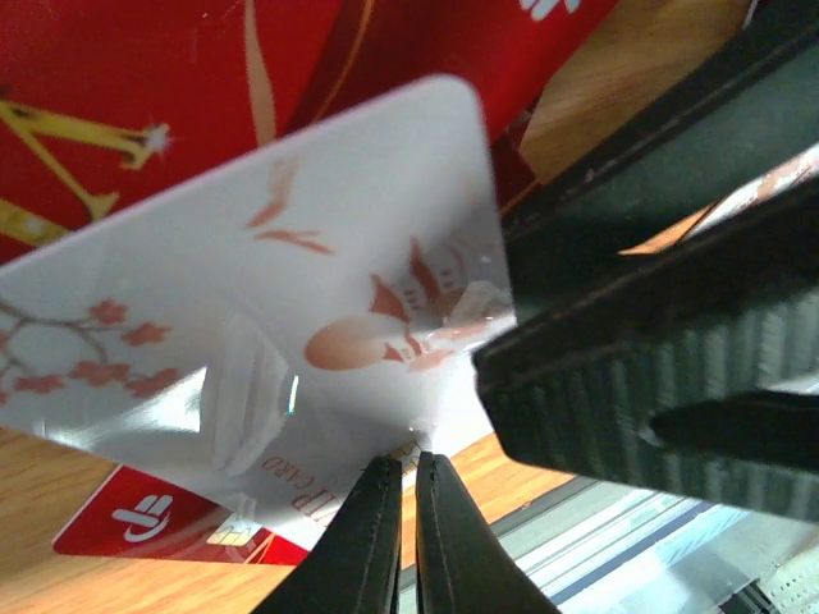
Swinging the camera left or right: which one points it more away from the white card located at (239, 338)?

Right

Is more or less of the red VIP card located at (137, 517) found on the photo's right half than on its left half?

Less

